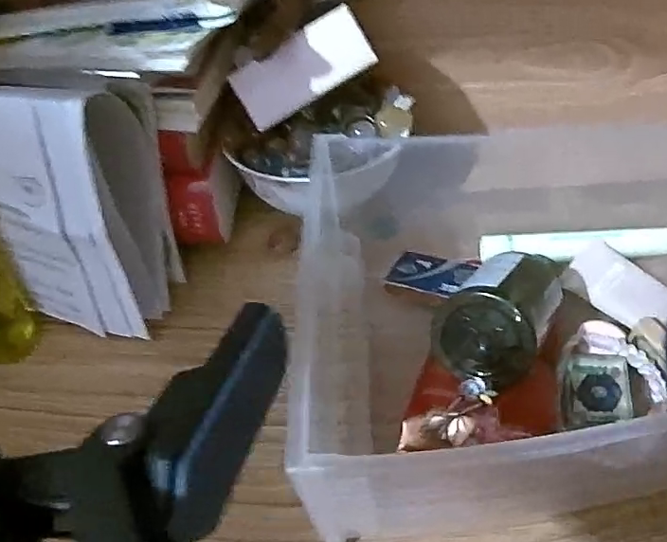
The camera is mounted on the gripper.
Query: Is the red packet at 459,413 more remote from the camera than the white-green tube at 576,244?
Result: no
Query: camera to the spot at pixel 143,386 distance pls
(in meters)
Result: 0.270 meters
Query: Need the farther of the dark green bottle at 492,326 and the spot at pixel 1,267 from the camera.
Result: the spot at pixel 1,267
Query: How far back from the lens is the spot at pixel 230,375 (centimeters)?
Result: 9.5 centimeters
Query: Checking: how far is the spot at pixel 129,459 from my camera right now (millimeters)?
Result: 79 millimeters
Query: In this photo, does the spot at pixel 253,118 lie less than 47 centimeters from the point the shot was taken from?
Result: yes
